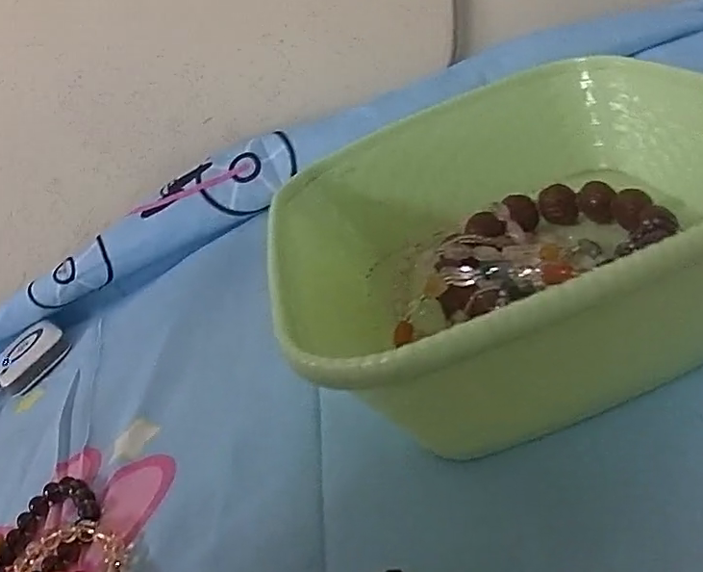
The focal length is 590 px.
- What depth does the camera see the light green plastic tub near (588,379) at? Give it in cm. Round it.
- 14 cm.
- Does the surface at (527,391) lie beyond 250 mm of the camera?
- No
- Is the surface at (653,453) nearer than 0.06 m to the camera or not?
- No
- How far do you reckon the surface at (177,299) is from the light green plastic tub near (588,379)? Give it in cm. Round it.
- Roughly 27 cm.
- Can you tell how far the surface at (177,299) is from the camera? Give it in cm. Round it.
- The depth is 35 cm.
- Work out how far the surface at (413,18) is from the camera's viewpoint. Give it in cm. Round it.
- The surface at (413,18) sits about 39 cm away.
